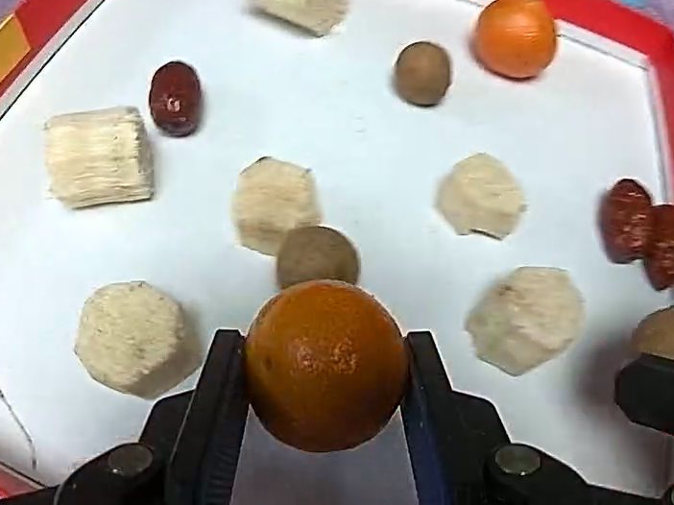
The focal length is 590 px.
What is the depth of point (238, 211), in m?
0.163
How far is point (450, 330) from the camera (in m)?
0.165
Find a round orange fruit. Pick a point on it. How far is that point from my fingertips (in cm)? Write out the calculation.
Where the fingertips would meet: pixel (323, 348), depth ≈ 13.1 cm
Round orange fruit: pixel (322, 348), depth ≈ 10.0 cm
Forward = object depth - fingertip depth = 10.0 - 13.1 = -3.1 cm
Right of the fingertips ≈ 0.0 cm
Down from the fingertips ≈ -0.8 cm
Total distance = √(forward² + right² + down²) = √((-3.1)² + 0.0² + (-0.8)²) = 3.2 cm
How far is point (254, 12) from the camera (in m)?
0.241
